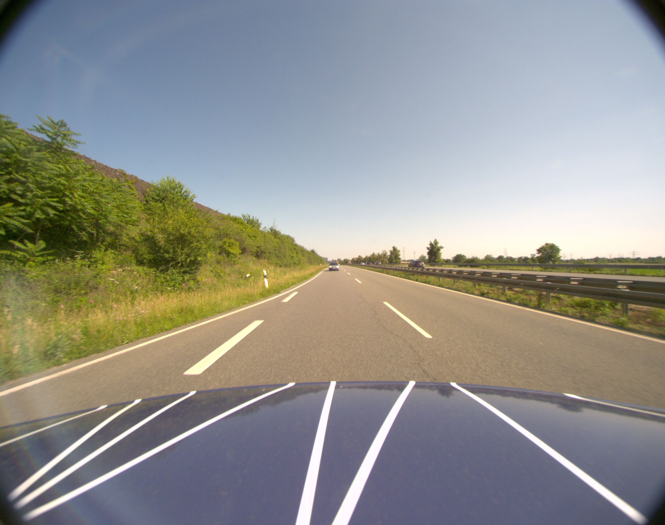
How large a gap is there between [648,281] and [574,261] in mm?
14345

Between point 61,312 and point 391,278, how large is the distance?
19.8 meters

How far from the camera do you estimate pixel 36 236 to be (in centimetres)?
799

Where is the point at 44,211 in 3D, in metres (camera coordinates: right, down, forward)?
(-8.50, -1.56, 6.85)

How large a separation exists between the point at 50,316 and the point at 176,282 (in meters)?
3.93

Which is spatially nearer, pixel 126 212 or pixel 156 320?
pixel 156 320

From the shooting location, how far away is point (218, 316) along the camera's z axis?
25.0 ft

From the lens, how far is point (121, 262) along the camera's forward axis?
1011 centimetres

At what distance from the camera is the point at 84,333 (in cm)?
475

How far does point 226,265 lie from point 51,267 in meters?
9.64

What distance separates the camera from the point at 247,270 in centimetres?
1885

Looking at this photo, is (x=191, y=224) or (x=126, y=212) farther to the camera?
(x=191, y=224)

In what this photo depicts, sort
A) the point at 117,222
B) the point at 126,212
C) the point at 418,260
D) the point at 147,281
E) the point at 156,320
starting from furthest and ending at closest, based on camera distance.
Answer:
1. the point at 418,260
2. the point at 147,281
3. the point at 126,212
4. the point at 117,222
5. the point at 156,320

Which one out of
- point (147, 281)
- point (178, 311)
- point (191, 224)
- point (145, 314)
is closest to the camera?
point (145, 314)

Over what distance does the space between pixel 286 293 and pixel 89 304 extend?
294 inches

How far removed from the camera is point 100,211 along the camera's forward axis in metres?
8.41

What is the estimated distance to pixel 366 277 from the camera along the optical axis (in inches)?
892

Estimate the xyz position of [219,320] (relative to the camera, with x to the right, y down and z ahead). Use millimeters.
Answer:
(-3517, 1694, 7204)

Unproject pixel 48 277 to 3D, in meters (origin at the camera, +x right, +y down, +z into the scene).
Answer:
(-8.92, 0.39, 7.30)

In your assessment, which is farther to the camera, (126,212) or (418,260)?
(418,260)

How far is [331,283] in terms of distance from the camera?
17327mm

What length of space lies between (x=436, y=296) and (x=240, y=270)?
45.2 ft

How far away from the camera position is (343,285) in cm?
1611
